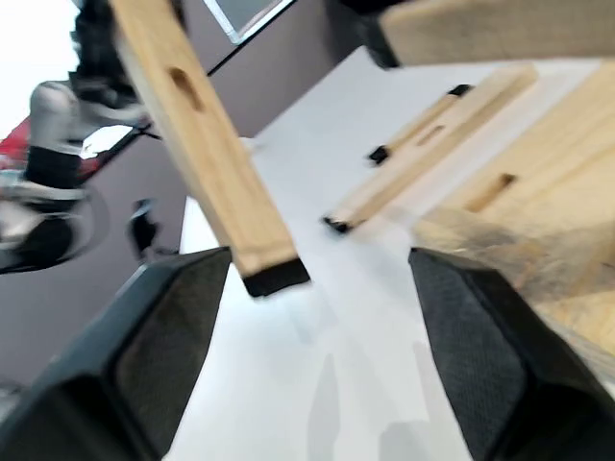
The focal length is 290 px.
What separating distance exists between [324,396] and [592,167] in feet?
0.71

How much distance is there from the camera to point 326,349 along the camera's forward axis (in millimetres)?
219

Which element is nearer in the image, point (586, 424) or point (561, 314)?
point (586, 424)

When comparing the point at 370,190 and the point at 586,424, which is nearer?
the point at 586,424

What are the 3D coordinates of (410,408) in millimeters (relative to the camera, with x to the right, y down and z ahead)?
(55, 90, 161)

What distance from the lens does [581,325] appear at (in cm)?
12.7

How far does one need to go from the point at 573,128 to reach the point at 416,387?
0.662 ft

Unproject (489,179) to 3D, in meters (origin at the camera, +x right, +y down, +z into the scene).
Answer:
(0.131, -0.049, 0.215)

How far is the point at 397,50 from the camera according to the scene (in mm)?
138

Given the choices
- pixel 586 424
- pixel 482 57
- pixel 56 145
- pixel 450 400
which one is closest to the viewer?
pixel 586 424

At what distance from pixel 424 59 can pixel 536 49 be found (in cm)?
5.0

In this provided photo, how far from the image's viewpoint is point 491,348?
58mm

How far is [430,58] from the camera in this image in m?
0.13

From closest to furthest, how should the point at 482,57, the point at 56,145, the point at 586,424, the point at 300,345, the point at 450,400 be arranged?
1. the point at 586,424
2. the point at 450,400
3. the point at 482,57
4. the point at 300,345
5. the point at 56,145

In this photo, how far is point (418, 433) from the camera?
151 millimetres

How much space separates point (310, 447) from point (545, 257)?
6.76 inches

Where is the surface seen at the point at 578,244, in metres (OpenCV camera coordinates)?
(0.136, 0.000, 0.148)

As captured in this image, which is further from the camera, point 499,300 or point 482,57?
point 482,57

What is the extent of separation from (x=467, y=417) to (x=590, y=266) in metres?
0.12

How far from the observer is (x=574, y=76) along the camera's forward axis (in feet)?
0.84

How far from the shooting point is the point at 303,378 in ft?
0.70

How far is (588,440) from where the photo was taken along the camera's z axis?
0.142 ft

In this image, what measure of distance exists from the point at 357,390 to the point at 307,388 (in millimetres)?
41
